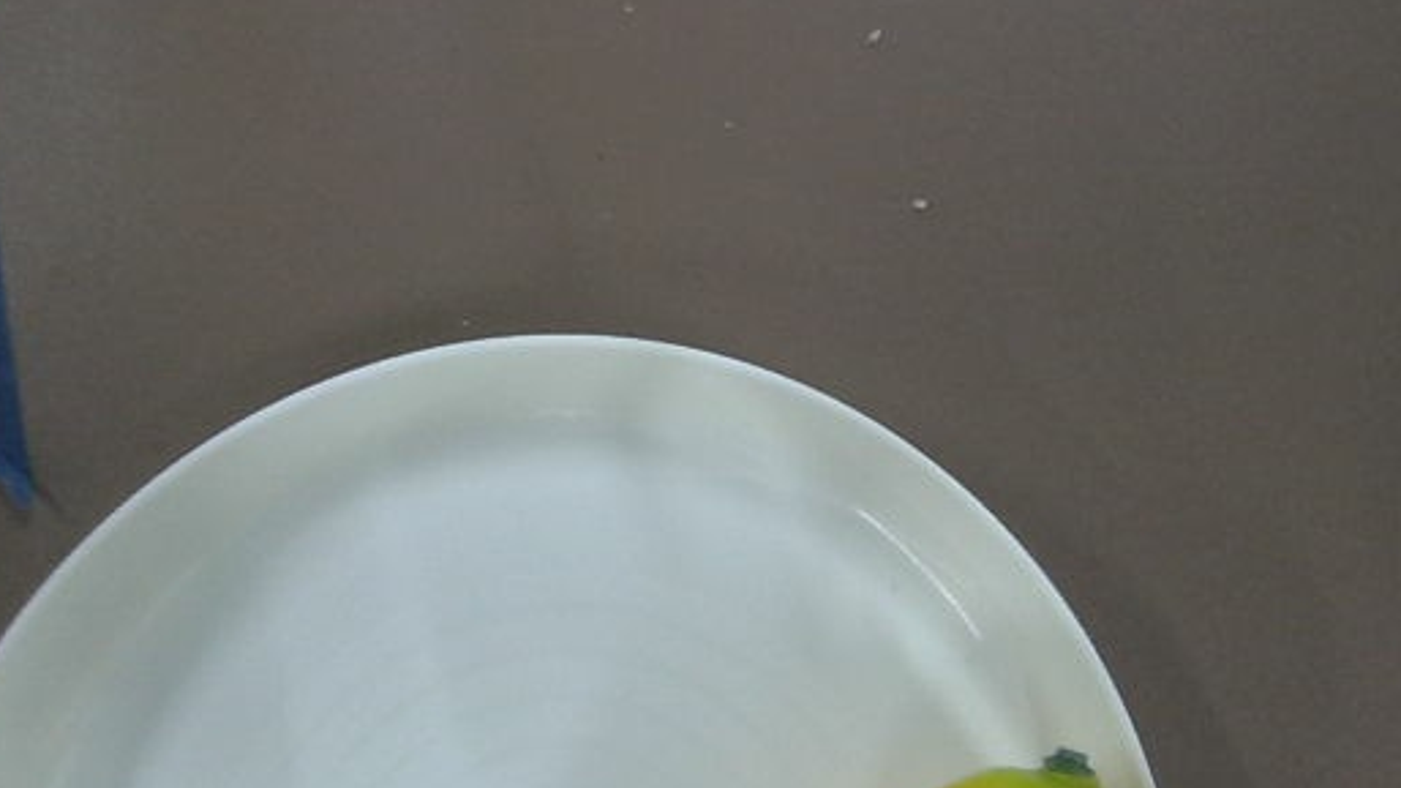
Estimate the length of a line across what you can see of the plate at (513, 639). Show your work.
Actual size ≈ 16.2 cm
Opposite edges: (1, 640), (1088, 640)
Size in the image = 1088 - 1 = 1087 px
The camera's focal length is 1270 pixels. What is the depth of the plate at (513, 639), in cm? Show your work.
Depth = focal length · actual size / size in the image = 1270 · 16.2 / 1087 = 18.9 cm
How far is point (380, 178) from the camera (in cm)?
22.3
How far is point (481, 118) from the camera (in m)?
0.226
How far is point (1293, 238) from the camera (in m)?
0.229
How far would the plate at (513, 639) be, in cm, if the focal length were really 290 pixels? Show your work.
Depth = focal length · actual size / size in the image = 290 · 16.2 / 1087 = 4.3 cm
